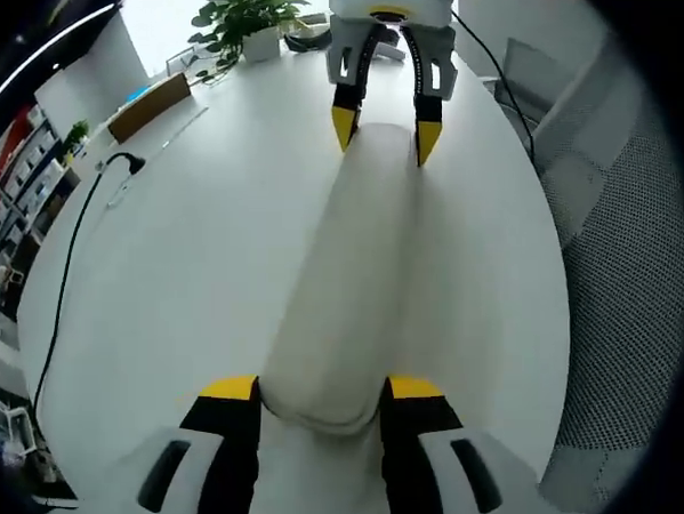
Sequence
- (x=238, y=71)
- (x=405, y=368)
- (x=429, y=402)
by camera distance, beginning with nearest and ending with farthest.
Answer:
(x=429, y=402)
(x=405, y=368)
(x=238, y=71)

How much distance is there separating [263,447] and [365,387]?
82 mm

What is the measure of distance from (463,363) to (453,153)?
0.202 meters

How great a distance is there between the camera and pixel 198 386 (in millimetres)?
125

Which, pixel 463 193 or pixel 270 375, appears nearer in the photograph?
pixel 270 375

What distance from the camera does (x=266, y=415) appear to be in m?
0.115

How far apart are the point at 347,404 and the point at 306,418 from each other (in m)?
0.018

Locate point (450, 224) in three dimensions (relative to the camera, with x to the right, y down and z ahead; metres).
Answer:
(0.083, -0.025, 0.171)

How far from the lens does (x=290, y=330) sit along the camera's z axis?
4.02 inches

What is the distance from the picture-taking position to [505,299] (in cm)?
13.6

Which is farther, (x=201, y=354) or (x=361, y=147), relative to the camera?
(x=361, y=147)

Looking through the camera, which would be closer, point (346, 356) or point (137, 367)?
point (346, 356)

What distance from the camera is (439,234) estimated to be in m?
0.167

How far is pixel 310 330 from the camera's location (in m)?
0.099

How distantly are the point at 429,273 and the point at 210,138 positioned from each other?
1.169ft

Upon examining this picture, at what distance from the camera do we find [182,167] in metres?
0.270

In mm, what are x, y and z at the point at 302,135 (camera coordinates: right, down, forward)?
(-46, -144, 258)

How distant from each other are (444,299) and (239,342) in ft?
0.441

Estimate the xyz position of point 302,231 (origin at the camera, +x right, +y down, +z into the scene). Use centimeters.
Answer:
(-3.0, -1.9, 18.0)

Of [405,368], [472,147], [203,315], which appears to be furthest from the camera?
[472,147]

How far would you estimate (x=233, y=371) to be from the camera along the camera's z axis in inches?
5.10

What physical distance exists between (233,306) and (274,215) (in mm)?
81

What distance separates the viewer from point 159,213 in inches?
8.79
